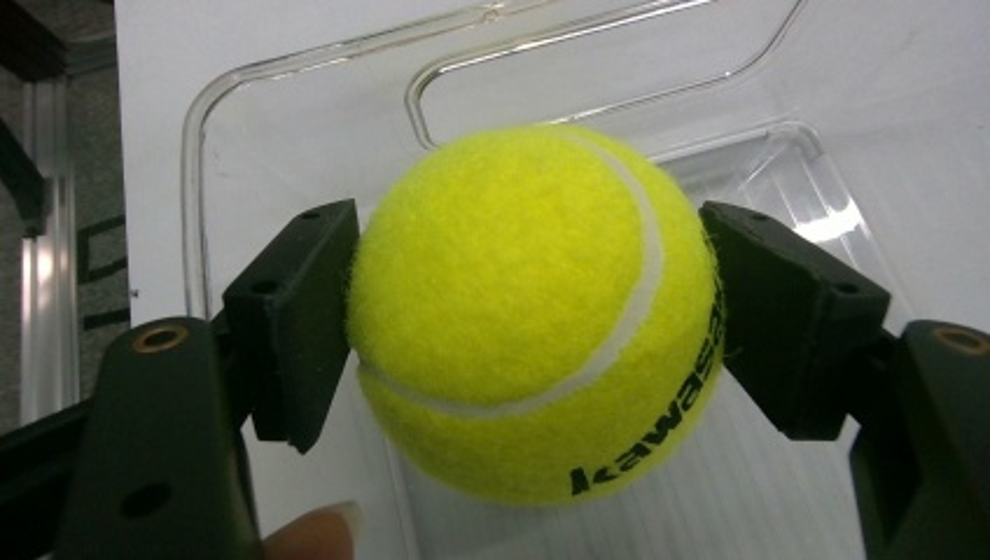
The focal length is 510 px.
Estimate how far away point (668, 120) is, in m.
0.162
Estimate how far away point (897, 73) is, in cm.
16.3
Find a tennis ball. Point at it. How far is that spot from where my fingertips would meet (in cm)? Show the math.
Where the fingertips would meet: at (517, 258), depth ~ 10.8 cm
Tennis ball: at (538, 320), depth ~ 7.5 cm
Forward = object depth - fingertip depth = 7.5 - 10.8 = -3.3 cm
Right of the fingertips ~ 0.2 cm
Down from the fingertips ~ 1.1 cm
Straight-line distance = sqrt(forward**2 + right**2 + down**2) = sqrt((-3.3)**2 + 0.2**2 + 1.1**2) = 3.5 cm
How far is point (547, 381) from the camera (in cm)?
7.5
